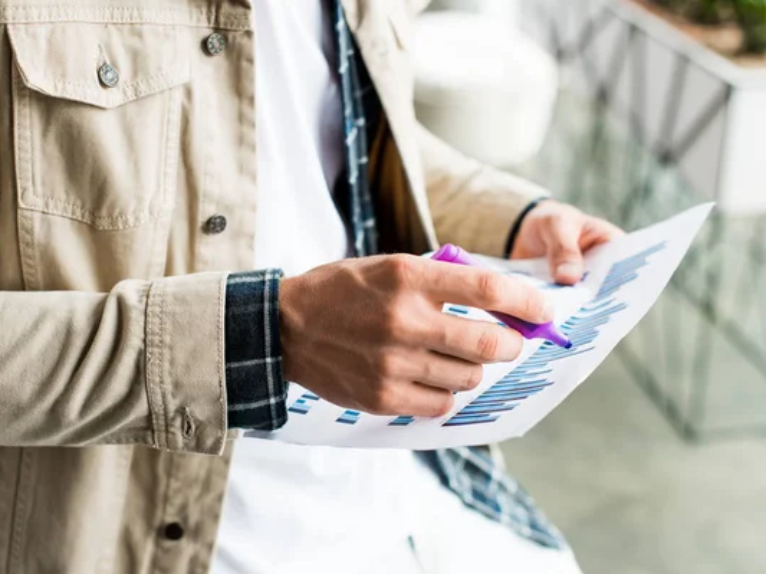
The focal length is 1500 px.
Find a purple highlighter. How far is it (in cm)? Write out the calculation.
Position in the image: (506, 318)
Opposite edges: (440, 248), (568, 348)
Size in pixels = √((568 - 440)² + (348 - 248)²) = 162 px
Actual size ≈ 9.2 cm
Distance from the camera = focal length · actual size / size in pixels = 1500 · 9.2 / 162 = 85.2 cm
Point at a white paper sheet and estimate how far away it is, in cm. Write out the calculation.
Position in the image: (538, 364)
Opposite edges: (249, 433), (710, 209)
Size in pixels = √((710 - 249)² + (433 - 209)²) = 513 px
Actual size ≈ 31.2 cm
Distance from the camera = focal length · actual size / size in pixels = 1500 · 31.2 / 513 = 91.2 cm
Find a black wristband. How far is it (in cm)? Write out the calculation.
Position in the image: (519, 225)
Opposite edges: (505, 256), (543, 196)
Size in pixels = √((543 - 505)² + (256 - 196)²) = 71 px
Actual size ≈ 5.4 cm
Distance from the camera = focal length · actual size / size in pixels = 1500 · 5.4 / 71 = 114.1 cm
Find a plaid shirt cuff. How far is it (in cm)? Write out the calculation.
Position in the image: (255, 351)
Opposite edges: (252, 272), (256, 429)
Size in pixels = √((256 - 252)² + (429 - 272)²) = 157 px
Actual size ≈ 8.9 cm
Distance from the camera = focal length · actual size / size in pixels = 1500 · 8.9 / 157 = 85.0 cm
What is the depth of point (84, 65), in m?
0.893
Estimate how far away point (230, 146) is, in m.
0.945
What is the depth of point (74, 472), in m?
0.946
